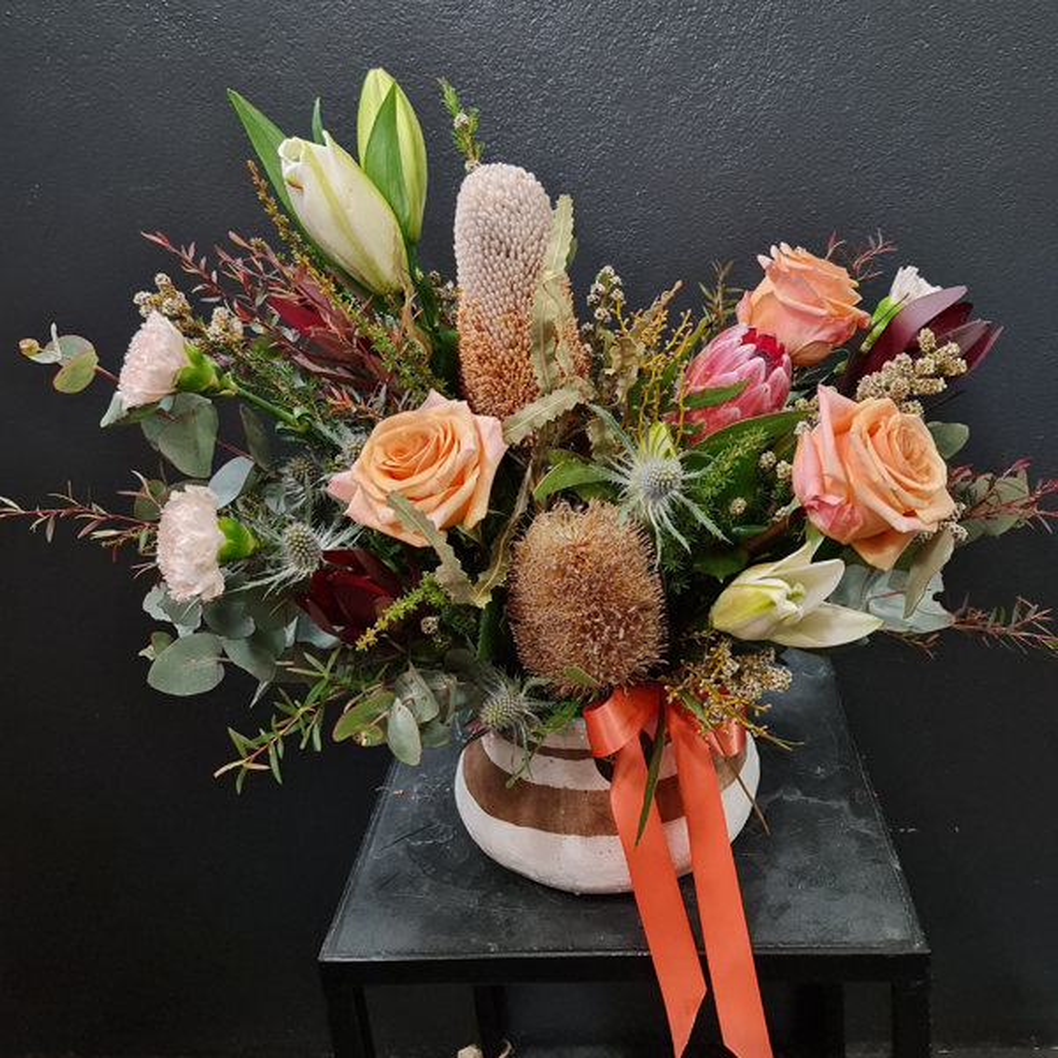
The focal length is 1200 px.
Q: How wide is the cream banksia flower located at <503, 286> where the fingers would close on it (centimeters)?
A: 5.8 centimeters
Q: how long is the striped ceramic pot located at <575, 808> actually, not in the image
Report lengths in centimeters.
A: 17.2 centimeters
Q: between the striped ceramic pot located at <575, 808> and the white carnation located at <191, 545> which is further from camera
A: the striped ceramic pot
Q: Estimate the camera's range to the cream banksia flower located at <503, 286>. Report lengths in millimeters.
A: 635 millimeters
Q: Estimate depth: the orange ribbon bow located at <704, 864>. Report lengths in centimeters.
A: 66.4 centimeters
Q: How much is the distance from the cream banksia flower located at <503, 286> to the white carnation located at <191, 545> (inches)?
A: 8.2 inches
